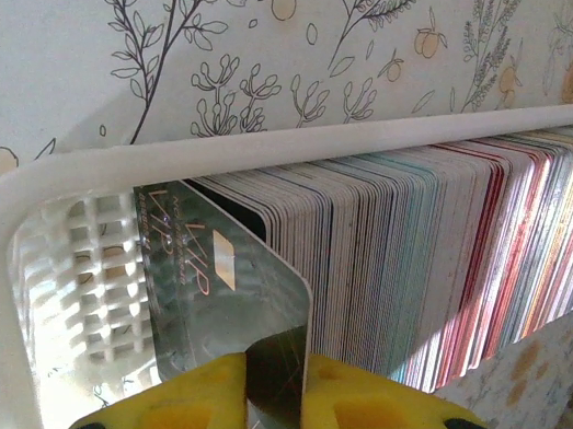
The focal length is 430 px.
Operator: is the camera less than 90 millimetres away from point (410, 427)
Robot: yes
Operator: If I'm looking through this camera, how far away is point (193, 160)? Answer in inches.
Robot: 3.3 inches
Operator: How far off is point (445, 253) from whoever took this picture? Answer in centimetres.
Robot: 12.0 centimetres
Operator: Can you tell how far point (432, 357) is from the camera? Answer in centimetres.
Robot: 14.0 centimetres
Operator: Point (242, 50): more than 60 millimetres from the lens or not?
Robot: yes
